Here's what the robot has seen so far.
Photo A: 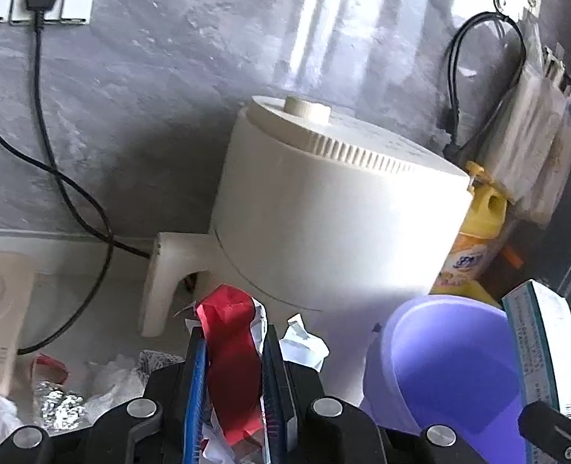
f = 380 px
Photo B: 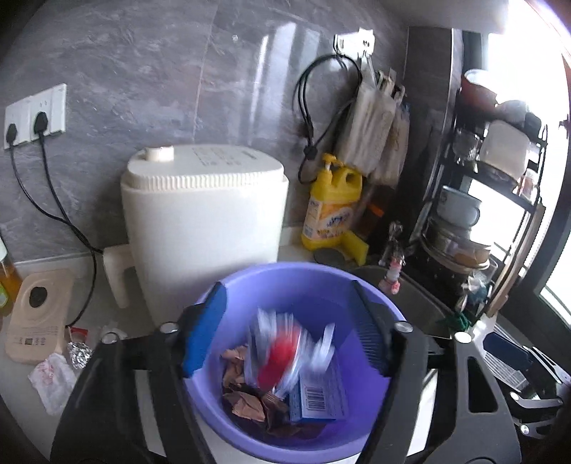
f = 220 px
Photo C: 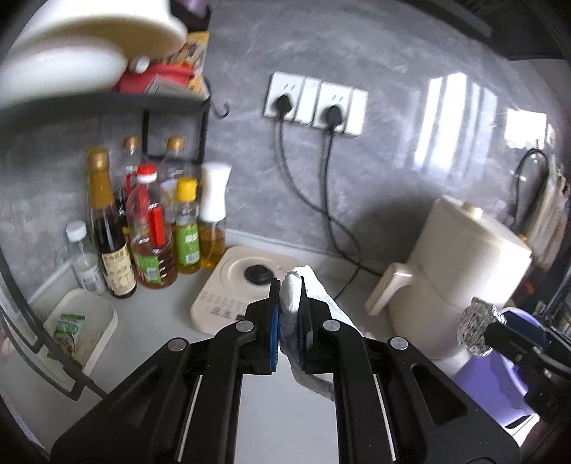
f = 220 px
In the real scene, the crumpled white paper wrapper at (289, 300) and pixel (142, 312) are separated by 32.8 cm, point to point.
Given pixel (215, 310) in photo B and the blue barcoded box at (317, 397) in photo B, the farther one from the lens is the blue barcoded box at (317, 397) in photo B.
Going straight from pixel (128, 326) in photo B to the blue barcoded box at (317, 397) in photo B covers 30.8 cm.
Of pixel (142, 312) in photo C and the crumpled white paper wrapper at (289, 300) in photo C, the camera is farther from pixel (142, 312) in photo C.
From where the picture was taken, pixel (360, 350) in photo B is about 21.5 cm away.
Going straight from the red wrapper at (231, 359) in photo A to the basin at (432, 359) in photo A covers 24.6 cm.
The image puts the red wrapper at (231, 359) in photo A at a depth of 10.6 cm.
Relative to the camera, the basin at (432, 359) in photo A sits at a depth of 29.2 cm.
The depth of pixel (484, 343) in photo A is 28.4 cm.
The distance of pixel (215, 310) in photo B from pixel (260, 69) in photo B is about 42.4 cm.
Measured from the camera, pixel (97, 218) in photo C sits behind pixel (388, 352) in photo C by 17.3 cm.
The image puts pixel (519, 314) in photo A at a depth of 16.9 cm.
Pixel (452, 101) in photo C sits 29.0 cm from the camera.
